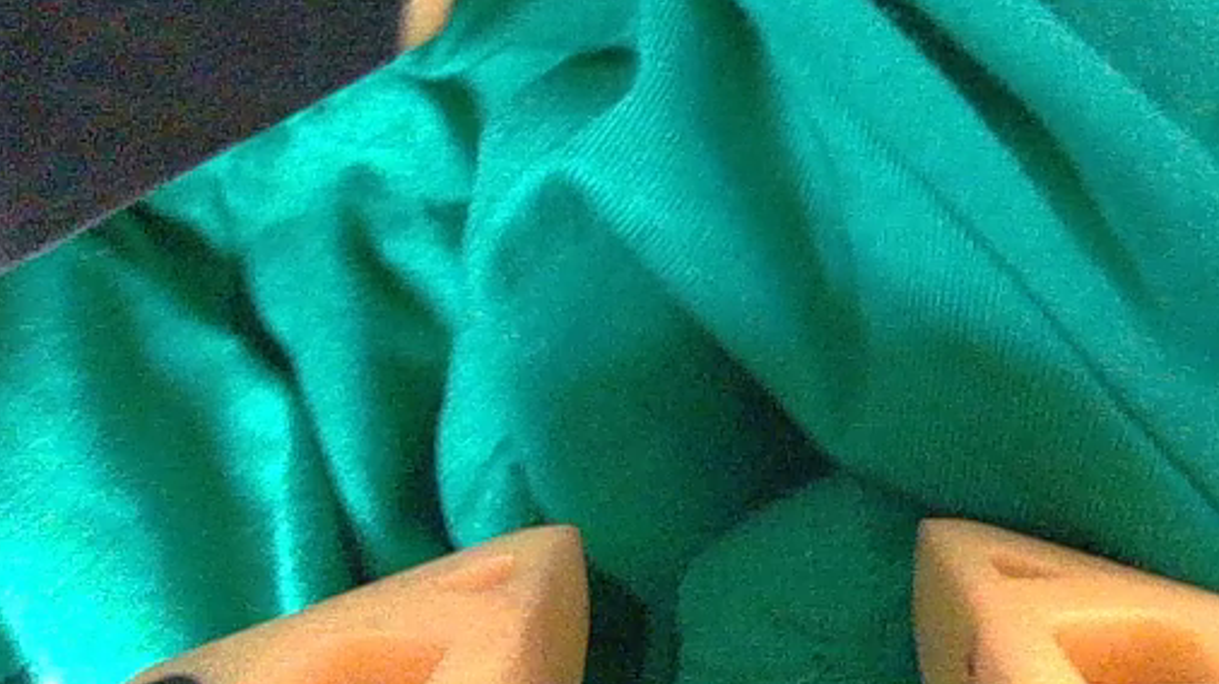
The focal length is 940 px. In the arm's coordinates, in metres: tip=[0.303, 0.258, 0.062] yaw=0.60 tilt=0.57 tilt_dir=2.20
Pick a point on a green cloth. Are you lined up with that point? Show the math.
Green cloth: pixel (868, 99)
Spot straight below the gripper: (751, 559)
Error right in the image: about 0.013 m
Error up in the image: about 0.047 m
Image right, in the arm's axes = (cos(yaw), sin(yaw)) = (cos(0.60), sin(0.60)) = (0.825, 0.565)
Image up, in the arm's axes = (-sin(yaw), cos(yaw)) = (-0.565, 0.825)
Move = error right * image right + error up * image up = 0.013 * (0.825, 0.565) + 0.047 * (-0.565, 0.825) = (-0.016, 0.046) m
New position = tip + move = (0.303, 0.258) + (-0.016, 0.046) = (0.287, 0.304) m
Distance to move = sqrt((-0.016)^2 + 0.046^2) = 0.049 m
Lined up (within 0.02 m)? 0.049 >= 0.02, so no
